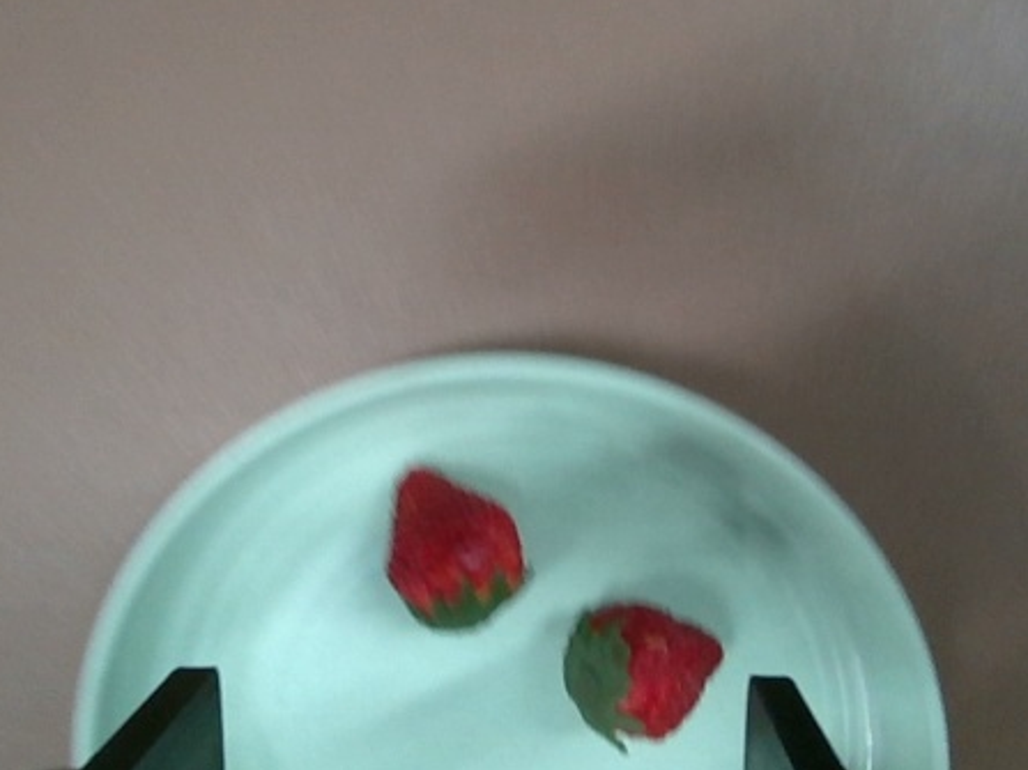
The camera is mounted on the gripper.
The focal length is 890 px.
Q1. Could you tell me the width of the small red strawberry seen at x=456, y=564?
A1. Somewhere near 3.0 centimetres.

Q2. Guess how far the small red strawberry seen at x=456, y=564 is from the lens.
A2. 19.6 centimetres, roughly.

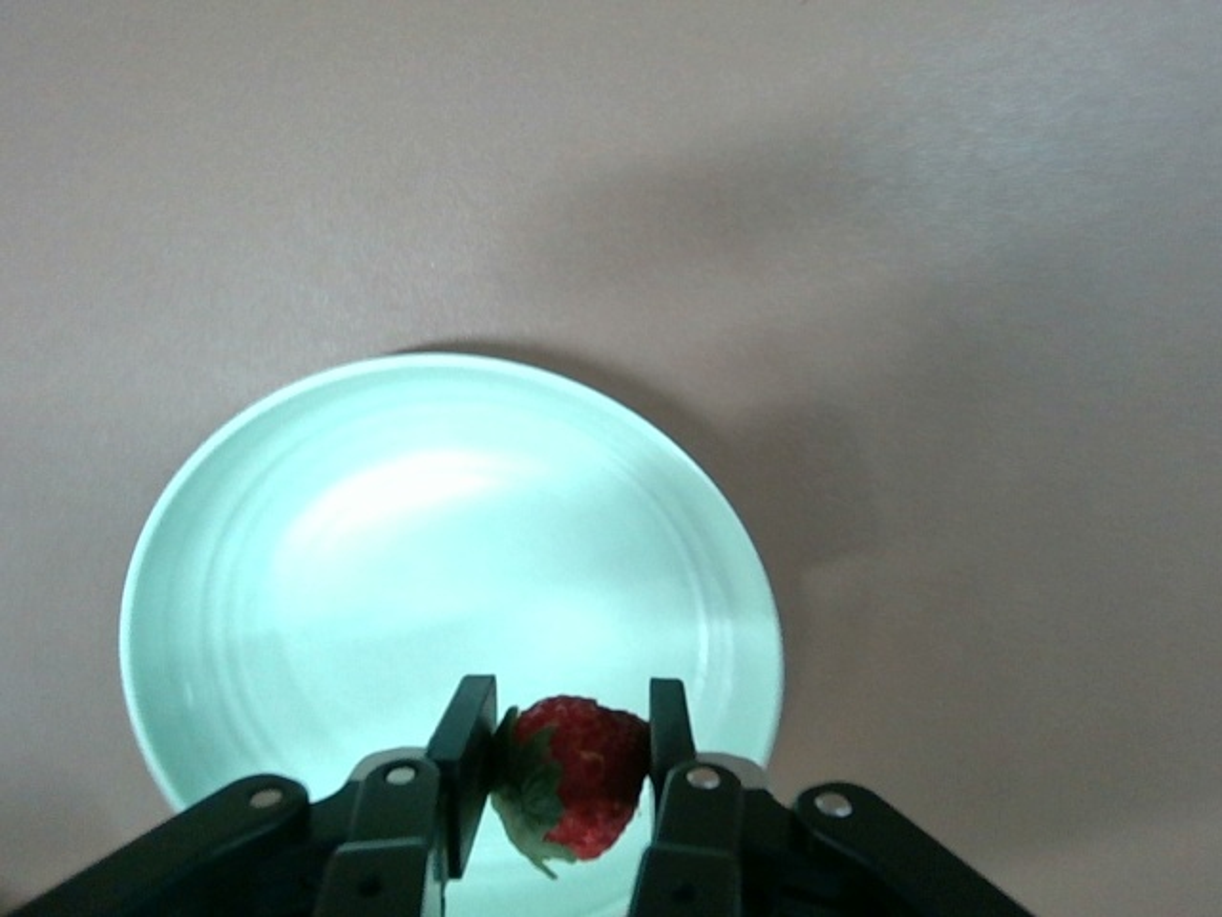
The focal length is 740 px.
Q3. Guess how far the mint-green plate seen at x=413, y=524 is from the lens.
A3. 23.3 centimetres, roughly.

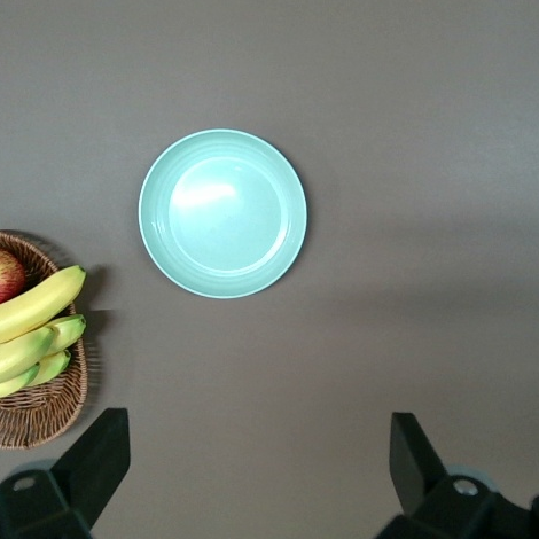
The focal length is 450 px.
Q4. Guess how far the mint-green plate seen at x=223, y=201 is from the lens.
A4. 53.9 centimetres, roughly.

